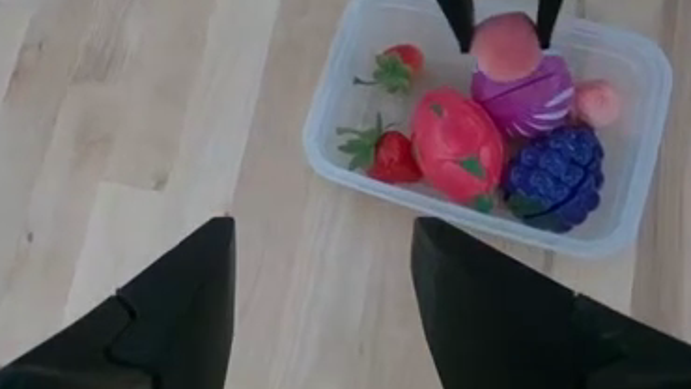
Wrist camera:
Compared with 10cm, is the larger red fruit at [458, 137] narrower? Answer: yes
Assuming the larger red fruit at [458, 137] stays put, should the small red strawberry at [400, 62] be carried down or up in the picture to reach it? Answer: down
